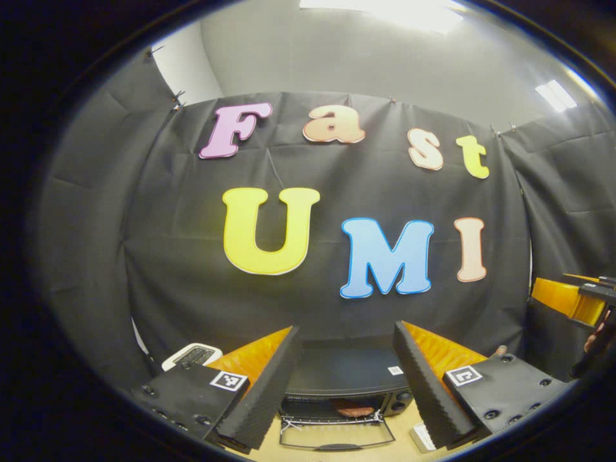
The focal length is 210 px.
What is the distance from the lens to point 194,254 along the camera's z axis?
676 millimetres

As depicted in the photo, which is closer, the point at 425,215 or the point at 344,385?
the point at 344,385

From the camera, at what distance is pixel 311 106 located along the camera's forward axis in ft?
2.631

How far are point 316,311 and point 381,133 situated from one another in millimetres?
875

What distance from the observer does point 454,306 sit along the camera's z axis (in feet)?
2.123

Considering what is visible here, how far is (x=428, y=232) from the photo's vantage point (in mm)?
709

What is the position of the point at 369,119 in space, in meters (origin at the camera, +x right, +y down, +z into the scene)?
(0.260, -0.589, 0.788)

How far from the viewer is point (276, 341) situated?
13.1 centimetres

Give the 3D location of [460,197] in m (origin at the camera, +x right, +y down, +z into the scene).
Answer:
(0.687, -0.183, 0.738)

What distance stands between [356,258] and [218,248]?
49.2 centimetres

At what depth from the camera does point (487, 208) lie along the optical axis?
2.362ft

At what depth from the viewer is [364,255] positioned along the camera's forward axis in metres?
0.693

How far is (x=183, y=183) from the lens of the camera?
28.91 inches

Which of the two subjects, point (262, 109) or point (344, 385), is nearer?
point (344, 385)

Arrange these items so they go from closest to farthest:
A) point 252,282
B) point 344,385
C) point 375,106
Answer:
point 344,385, point 252,282, point 375,106

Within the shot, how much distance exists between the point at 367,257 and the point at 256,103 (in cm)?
95.9

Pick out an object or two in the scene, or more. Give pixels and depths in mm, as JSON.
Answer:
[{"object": "black cloth wall", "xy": [327, 301], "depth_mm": 664}]

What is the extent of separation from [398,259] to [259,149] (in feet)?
2.405
